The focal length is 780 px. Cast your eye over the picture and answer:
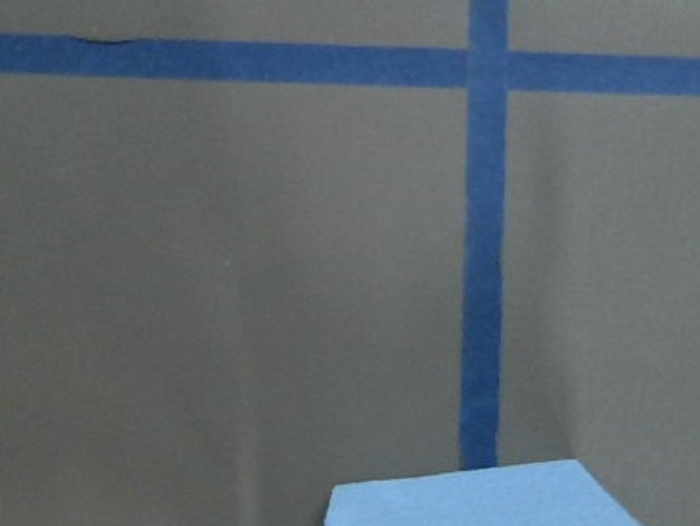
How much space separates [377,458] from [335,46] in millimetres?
100

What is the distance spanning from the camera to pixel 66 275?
7.56 inches

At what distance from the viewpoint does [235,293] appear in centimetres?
19.0

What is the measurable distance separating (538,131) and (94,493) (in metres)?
0.14

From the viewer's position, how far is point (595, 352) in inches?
7.30

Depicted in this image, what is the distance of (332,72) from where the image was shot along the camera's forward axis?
18.9 cm

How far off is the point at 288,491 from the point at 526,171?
96 millimetres

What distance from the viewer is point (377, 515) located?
15.7cm

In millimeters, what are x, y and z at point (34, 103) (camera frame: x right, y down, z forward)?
(-75, -38, 193)

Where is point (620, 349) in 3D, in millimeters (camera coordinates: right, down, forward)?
(66, 21, 185)

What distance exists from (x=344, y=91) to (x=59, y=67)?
0.224 feet

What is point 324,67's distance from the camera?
0.19 meters

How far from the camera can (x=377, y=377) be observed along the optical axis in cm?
18.8

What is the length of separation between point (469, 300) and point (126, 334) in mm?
82

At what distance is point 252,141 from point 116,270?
45 millimetres

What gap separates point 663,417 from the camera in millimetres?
184

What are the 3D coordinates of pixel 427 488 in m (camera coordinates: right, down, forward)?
(0.017, 0.050, 0.172)

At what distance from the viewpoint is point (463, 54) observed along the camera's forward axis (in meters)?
0.19
